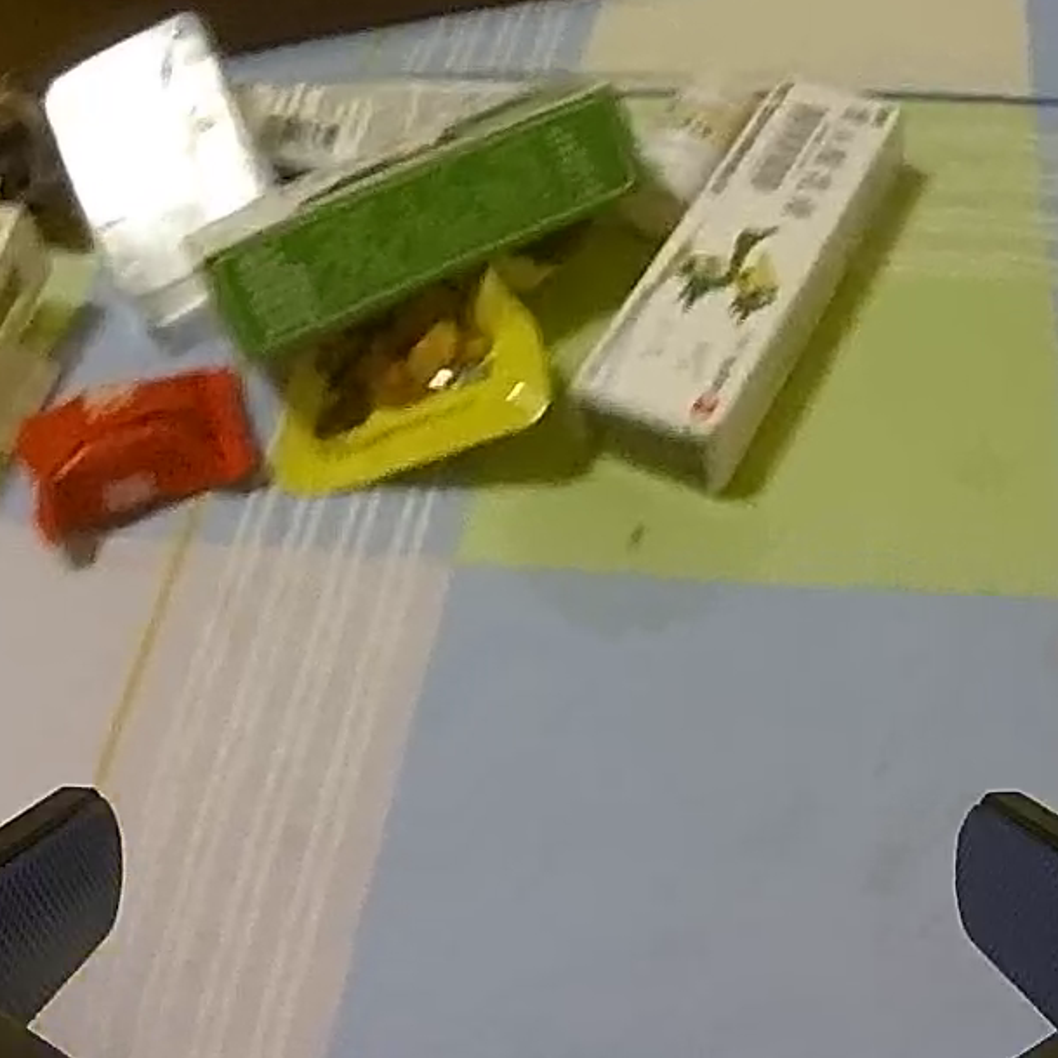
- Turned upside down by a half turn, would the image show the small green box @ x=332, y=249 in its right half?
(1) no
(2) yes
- (2)
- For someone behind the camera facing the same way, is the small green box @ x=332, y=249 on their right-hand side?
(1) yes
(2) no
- (2)
